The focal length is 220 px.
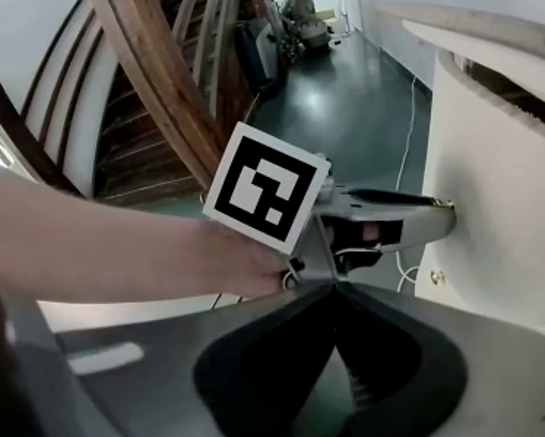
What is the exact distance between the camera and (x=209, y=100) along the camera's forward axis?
1.165m

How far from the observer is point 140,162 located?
155.5 centimetres

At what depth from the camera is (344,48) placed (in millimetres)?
2394

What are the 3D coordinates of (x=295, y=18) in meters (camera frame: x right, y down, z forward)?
(0.155, -2.707, 2.282)

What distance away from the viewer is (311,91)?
5.901 ft

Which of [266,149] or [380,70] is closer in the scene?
[266,149]

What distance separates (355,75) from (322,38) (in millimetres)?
1182

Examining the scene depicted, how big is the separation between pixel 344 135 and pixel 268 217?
1307 millimetres

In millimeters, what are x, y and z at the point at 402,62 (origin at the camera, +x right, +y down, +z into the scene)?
(1080, -1357, 1379)

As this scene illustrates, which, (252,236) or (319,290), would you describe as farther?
(252,236)

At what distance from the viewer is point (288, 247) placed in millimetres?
144

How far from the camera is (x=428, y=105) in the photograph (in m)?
1.090

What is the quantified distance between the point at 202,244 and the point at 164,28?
0.869 metres

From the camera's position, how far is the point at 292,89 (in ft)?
6.425

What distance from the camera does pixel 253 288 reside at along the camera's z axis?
0.638 ft

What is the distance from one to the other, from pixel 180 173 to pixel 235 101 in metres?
0.647

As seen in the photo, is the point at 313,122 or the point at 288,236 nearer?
the point at 288,236

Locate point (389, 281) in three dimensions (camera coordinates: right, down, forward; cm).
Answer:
(39.8, 23.9, 71.3)

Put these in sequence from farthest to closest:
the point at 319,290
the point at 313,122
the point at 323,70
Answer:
the point at 323,70 → the point at 313,122 → the point at 319,290

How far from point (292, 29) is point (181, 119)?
290.8 centimetres

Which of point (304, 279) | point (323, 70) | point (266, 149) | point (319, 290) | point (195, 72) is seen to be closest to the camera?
point (319, 290)

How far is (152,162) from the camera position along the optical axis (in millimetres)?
1535

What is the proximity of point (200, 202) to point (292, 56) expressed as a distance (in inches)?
99.38
